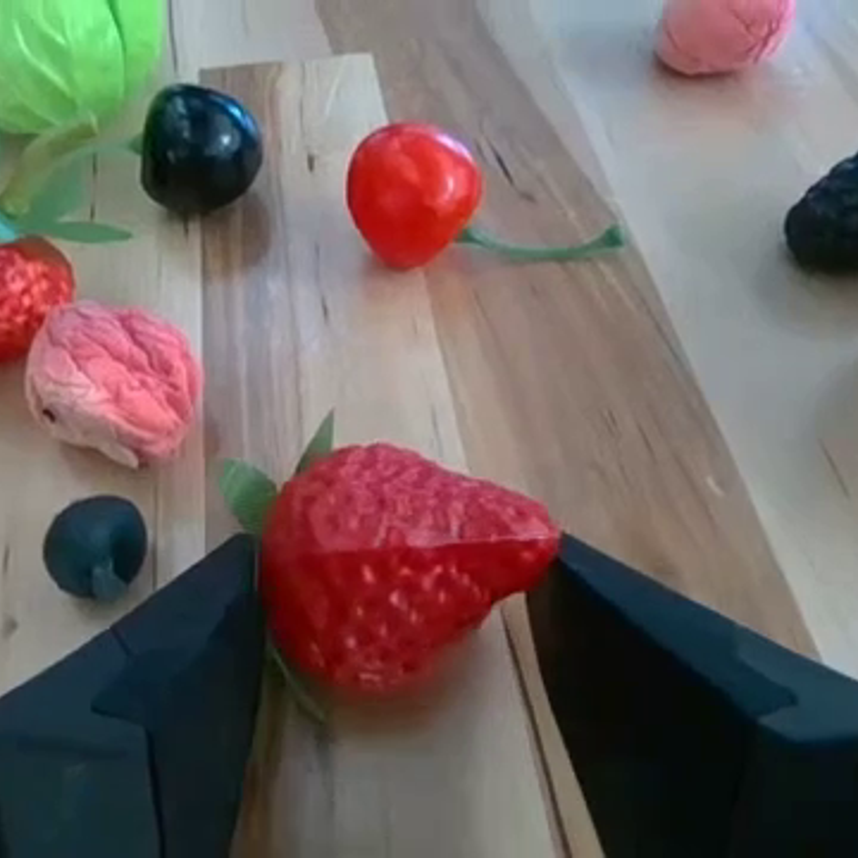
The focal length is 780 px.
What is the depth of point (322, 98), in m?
0.185
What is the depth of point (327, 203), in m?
0.165
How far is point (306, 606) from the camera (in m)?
0.096
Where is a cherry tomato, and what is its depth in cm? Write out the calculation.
Pixel: (408, 194)
Opposite edges: (360, 142), (454, 236)
Size in the image = √((454 − 360)² + (236 − 142)²) = 133 px
Actual size ≈ 2.4 cm
Depth = focal length × actual size / size in the image = 780 × 2.4 / 133 = 14.1 cm
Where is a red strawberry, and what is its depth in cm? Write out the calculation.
Pixel: (406, 561)
Opposite edges: (353, 444), (444, 651)
Size in the image = √((444 − 353)² + (651 − 444)²) = 226 px
Actual size ≈ 2.9 cm
Depth = focal length × actual size / size in the image = 780 × 2.9 / 226 = 10.0 cm
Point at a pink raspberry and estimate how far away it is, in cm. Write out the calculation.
Pixel: (110, 377)
Opposite edges: (32, 348), (197, 412)
Size in the image = √((197 − 32)² + (412 − 348)²) = 177 px
Actual size ≈ 2.7 cm
Depth = focal length × actual size / size in the image = 780 × 2.7 / 177 = 11.9 cm
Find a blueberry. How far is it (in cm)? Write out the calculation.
Pixel: (98, 546)
Opposite edges: (95, 496), (95, 601)
Size in the image = 601 − 496 = 105 px
Actual size ≈ 1.5 cm
Depth = focal length × actual size / size in the image = 780 × 1.5 / 105 = 11.1 cm
